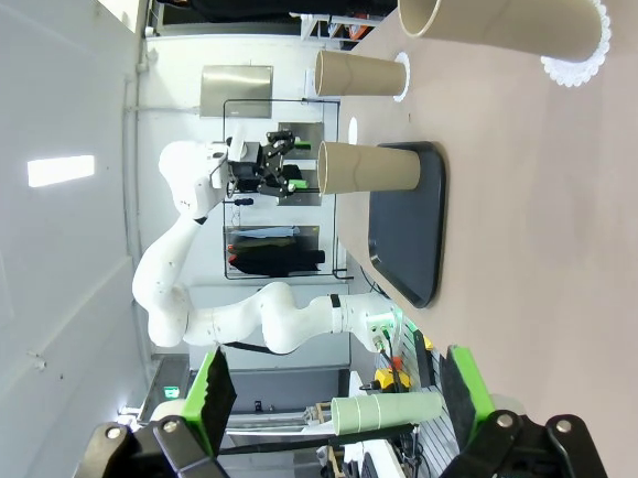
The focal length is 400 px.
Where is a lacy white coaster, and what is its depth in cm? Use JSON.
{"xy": [568, 73], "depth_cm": 28.9}
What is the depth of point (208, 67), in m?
3.929
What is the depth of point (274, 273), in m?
4.313
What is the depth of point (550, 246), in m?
0.339
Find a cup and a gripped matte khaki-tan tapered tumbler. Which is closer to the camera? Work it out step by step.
Cup: at (347, 169), depth ≈ 59.5 cm
Gripped matte khaki-tan tapered tumbler: at (517, 10), depth ≈ 21.7 cm
Depths: 21.7 < 59.5
Answer: gripped matte khaki-tan tapered tumbler
